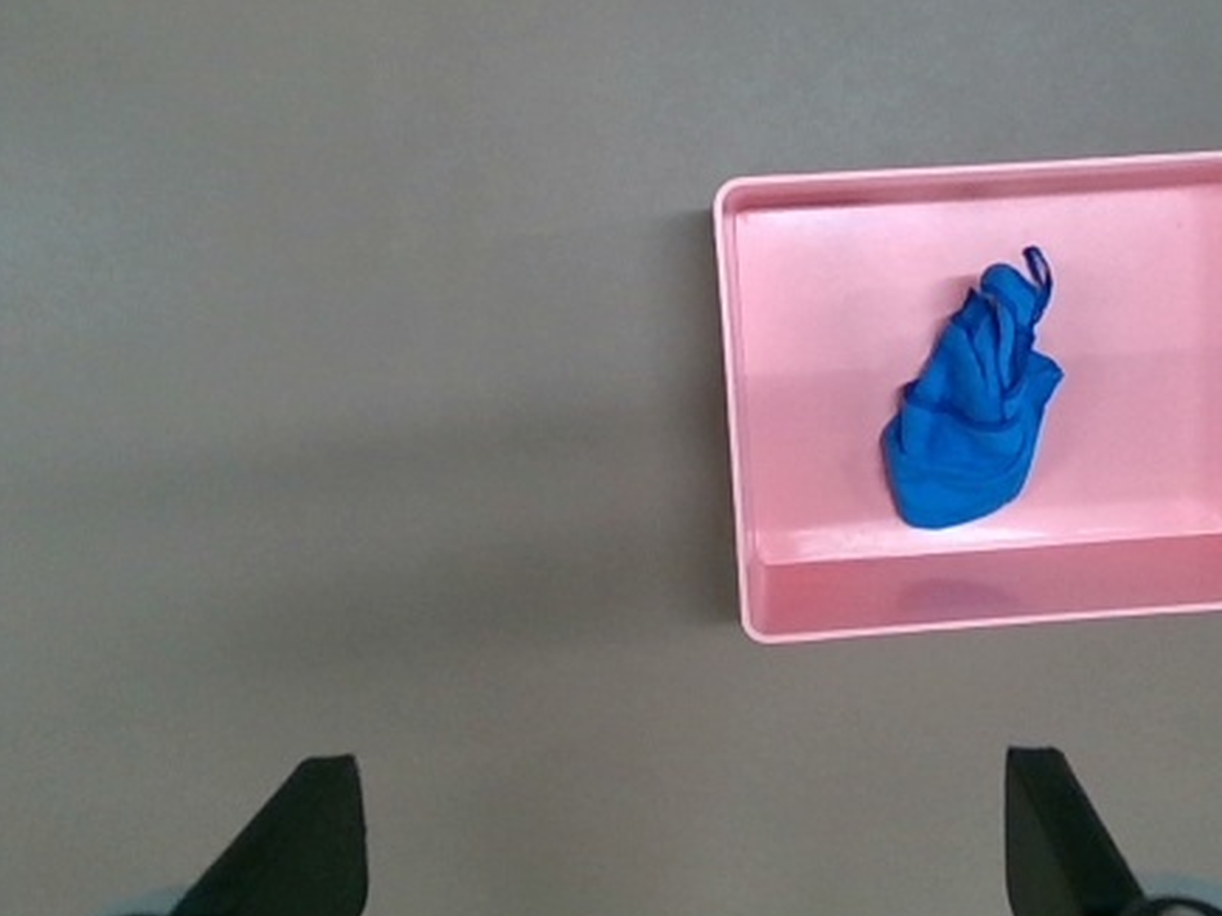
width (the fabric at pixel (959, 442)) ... 2.8 in
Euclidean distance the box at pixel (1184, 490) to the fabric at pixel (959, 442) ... 5.9 in
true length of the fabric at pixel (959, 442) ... 6.8 in
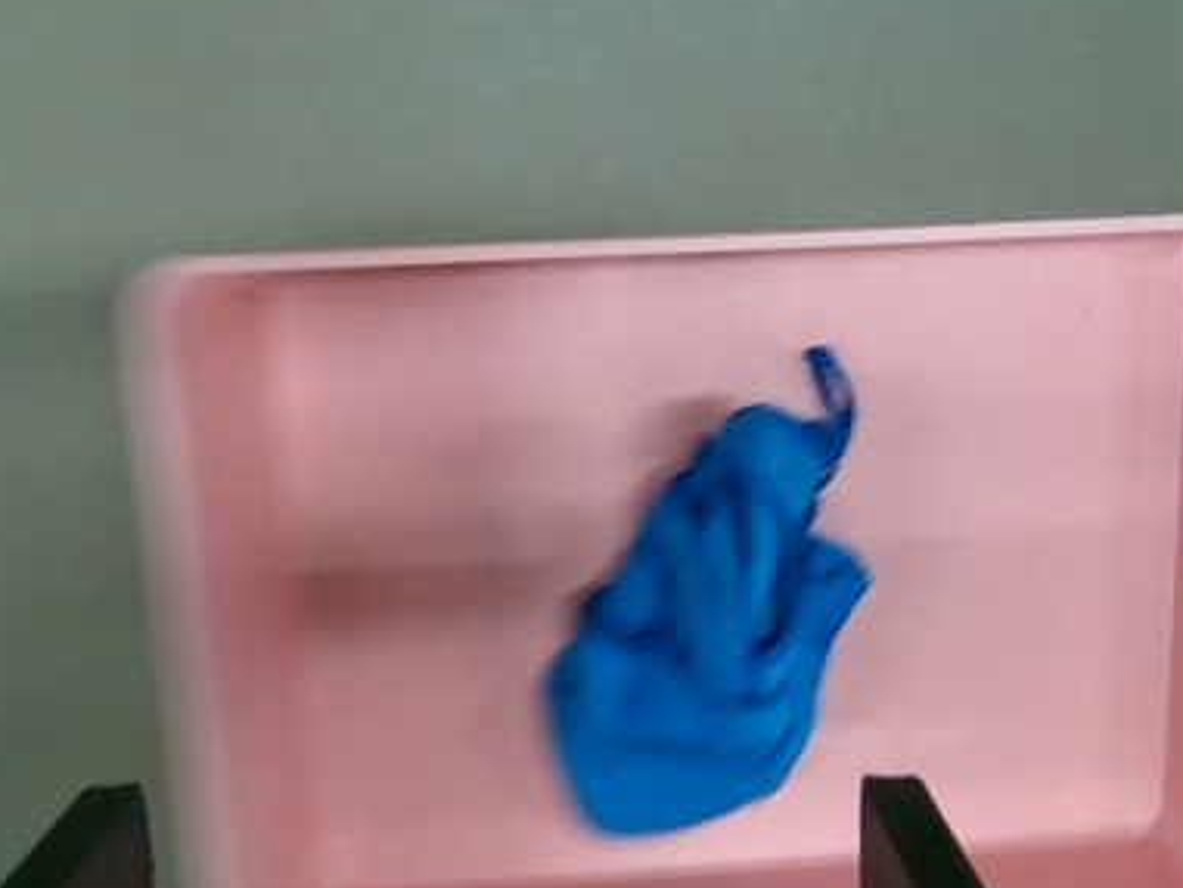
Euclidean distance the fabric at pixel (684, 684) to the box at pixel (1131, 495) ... 6.4 in
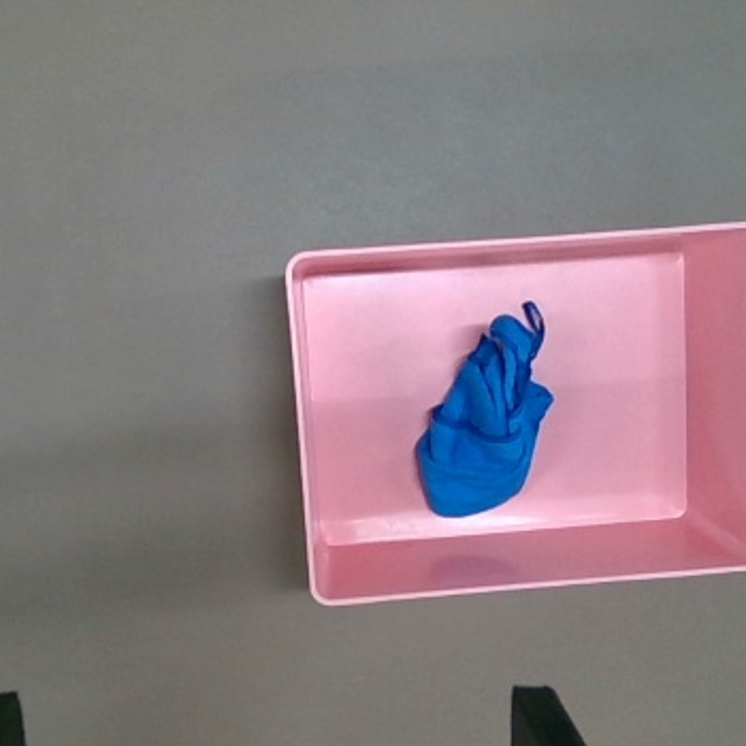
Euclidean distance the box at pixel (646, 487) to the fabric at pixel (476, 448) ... 6.0 in
